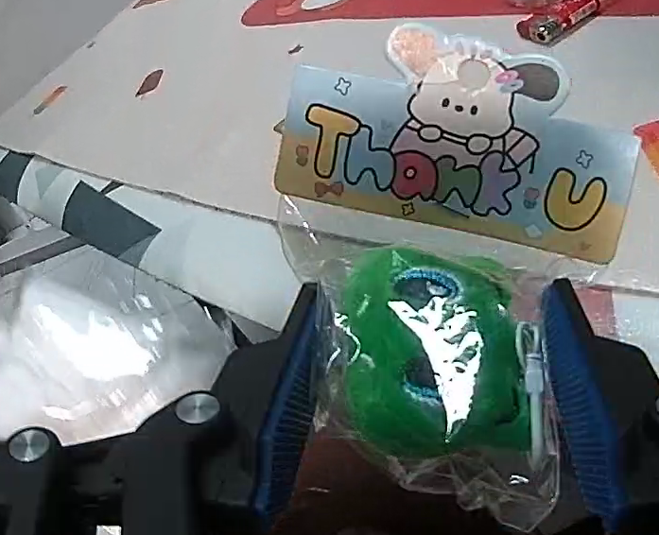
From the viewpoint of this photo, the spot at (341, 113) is 5 inches away.
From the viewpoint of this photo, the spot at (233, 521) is 3 inches away.
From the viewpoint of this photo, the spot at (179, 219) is 12 inches away.
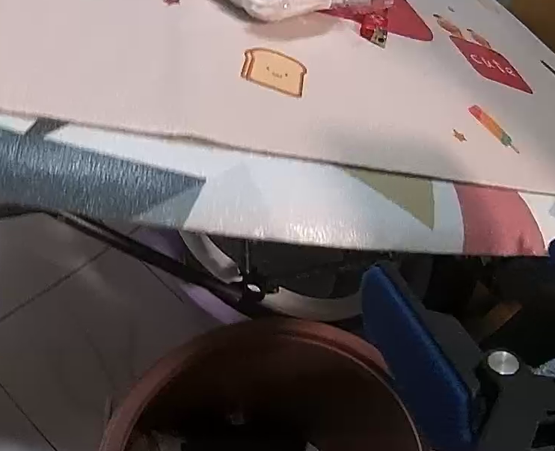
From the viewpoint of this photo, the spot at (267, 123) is 9 inches away.
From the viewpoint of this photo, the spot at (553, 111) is 17 inches away.
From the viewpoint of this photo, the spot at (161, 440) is 16 inches away.
